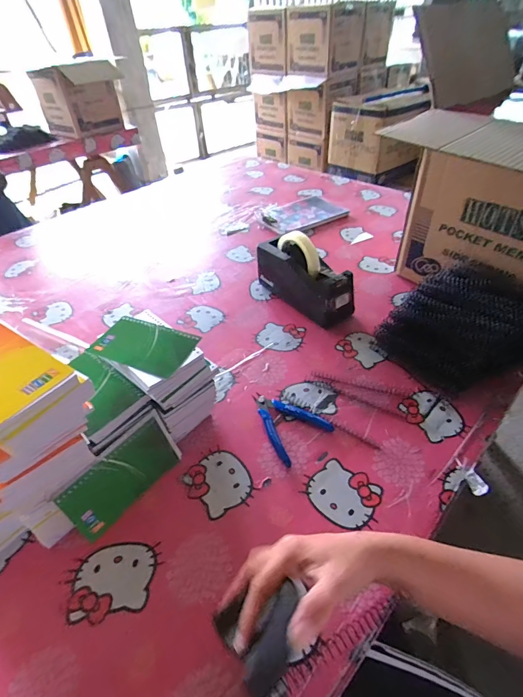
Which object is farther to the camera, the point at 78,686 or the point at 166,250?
the point at 166,250

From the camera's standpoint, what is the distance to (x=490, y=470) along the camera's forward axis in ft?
4.277

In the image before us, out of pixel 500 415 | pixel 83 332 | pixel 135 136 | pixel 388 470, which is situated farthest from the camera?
pixel 135 136

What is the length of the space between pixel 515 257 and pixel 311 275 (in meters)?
0.314

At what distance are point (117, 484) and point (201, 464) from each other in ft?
0.338

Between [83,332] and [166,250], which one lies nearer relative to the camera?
[83,332]

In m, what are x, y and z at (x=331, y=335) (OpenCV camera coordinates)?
(0.122, -0.023, 0.632)

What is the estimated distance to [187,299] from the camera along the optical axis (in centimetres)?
74.3

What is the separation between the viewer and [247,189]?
1.172 m

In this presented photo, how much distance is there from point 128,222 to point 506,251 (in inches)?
37.86

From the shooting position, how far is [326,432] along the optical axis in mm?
493

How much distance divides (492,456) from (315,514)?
1.244m

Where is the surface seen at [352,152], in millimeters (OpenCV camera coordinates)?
(482, -1035, 1921)

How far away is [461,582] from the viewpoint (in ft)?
1.002

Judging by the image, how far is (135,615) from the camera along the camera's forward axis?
357mm

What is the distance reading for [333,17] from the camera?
1750mm

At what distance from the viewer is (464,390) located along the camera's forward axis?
1.719 feet

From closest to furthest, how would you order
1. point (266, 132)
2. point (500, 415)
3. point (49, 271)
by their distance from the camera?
point (500, 415), point (49, 271), point (266, 132)

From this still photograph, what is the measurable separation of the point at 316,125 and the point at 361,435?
2.103 meters

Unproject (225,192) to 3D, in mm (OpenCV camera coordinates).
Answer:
(-117, -505, 1177)

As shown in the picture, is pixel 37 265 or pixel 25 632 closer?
pixel 25 632

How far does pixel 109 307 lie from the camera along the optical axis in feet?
2.402

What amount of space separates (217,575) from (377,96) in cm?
215.4
